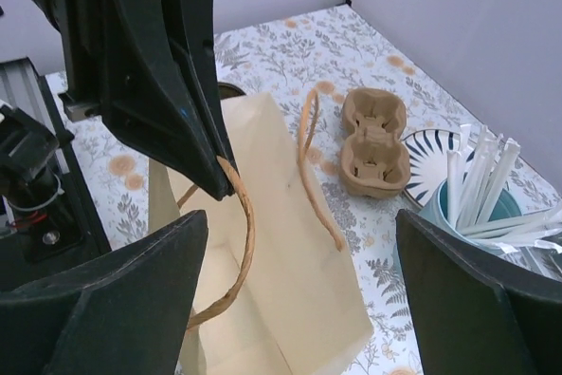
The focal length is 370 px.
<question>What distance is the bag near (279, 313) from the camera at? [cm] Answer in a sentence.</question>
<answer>Relative to the camera, the bag near (279, 313) sits at a depth of 42.8cm.</answer>
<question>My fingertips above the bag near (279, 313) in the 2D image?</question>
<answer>Yes.</answer>
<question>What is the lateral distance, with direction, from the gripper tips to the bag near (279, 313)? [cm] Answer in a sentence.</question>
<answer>Relative to the jaws, the side-to-side position of the bag near (279, 313) is 2.7cm to the left.</answer>
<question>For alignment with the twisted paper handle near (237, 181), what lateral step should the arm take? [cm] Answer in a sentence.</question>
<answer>Centering the tool tip on the twisted paper handle near (237, 181) calls for a sideways translation of 3.5cm to the left.</answer>
